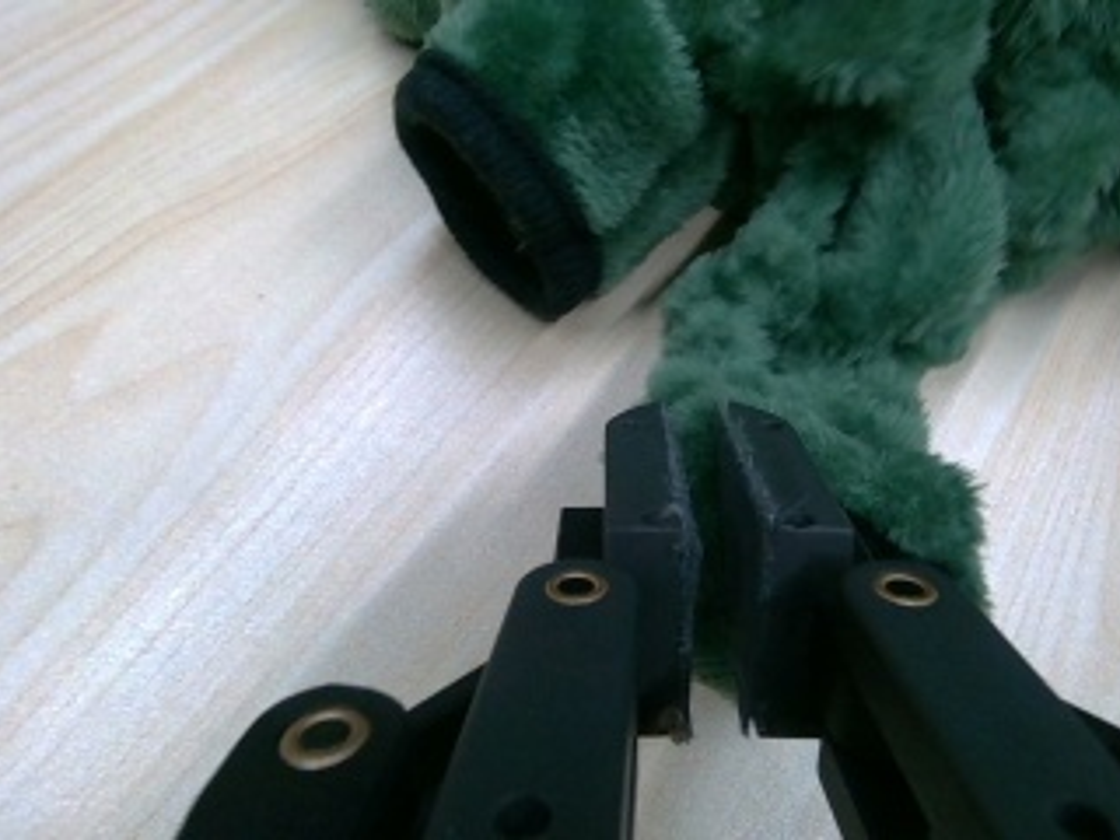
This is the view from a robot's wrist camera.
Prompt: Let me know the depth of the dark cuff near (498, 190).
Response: That's 12.0 cm.

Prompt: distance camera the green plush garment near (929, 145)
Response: About 11.6 cm.

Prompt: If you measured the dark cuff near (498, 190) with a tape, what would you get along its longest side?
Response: around 4.5 cm

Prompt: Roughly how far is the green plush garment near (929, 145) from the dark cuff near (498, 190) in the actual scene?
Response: Somewhere around 6.7 cm.

